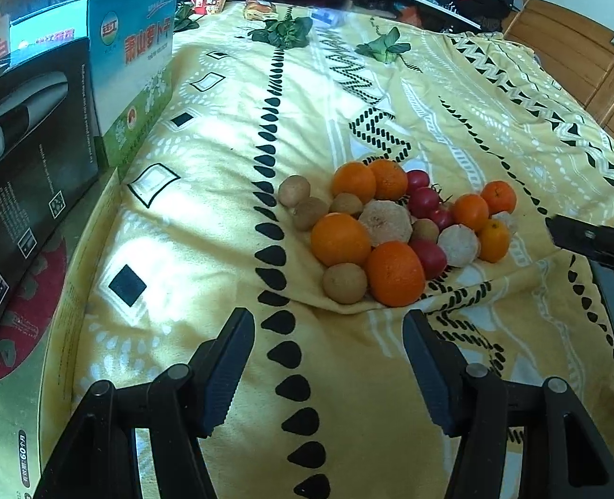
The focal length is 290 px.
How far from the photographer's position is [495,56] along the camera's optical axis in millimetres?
649

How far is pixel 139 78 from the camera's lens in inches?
7.43

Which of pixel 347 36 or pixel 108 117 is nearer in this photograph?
pixel 108 117

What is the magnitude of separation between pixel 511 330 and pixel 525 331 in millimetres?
14

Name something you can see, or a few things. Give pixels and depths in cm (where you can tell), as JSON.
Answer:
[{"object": "yellow patterned blanket", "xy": [220, 190], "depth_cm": 19.3}, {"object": "blue-green carton", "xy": [139, 76], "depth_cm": 18.9}, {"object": "black box", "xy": [11, 190]}]

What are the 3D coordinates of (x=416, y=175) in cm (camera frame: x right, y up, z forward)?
(10.2, 7.0, 25.5)

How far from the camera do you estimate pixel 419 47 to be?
74.9 cm

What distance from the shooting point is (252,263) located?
166 millimetres

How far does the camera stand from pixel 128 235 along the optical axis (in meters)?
0.157

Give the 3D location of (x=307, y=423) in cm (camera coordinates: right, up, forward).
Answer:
(-0.2, -8.3, 12.2)

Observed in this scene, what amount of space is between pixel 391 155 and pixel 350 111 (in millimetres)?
77

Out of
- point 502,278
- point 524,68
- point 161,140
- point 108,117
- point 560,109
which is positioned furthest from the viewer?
point 524,68

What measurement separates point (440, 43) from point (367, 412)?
3.692 ft

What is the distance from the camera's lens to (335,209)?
0.685 feet

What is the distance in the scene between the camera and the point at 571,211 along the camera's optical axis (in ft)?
0.916

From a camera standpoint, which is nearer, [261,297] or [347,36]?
[261,297]

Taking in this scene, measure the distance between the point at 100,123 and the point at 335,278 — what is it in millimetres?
190

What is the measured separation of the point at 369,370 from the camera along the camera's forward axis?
0.145 metres
